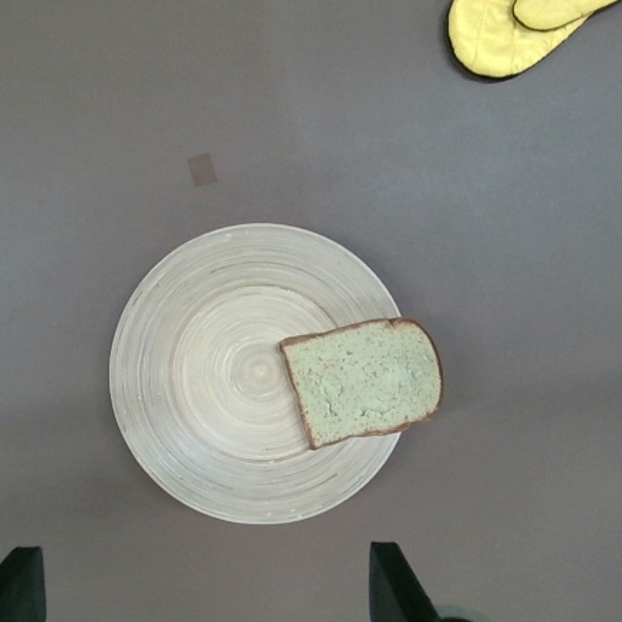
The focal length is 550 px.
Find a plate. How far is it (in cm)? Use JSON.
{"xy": [203, 401], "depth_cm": 57.8}
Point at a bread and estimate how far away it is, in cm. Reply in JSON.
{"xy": [364, 377], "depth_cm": 52.8}
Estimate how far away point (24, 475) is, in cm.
60.6
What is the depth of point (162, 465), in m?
0.565
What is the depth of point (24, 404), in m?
0.596
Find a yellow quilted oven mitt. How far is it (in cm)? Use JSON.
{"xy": [493, 46], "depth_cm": 51.9}
